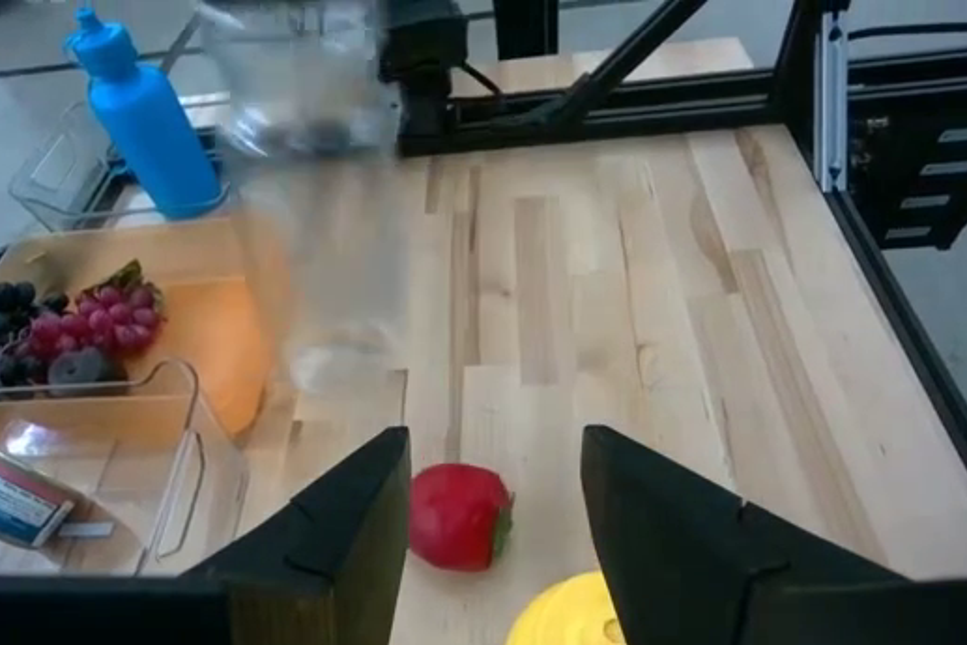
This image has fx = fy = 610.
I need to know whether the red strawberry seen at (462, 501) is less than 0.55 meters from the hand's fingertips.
yes
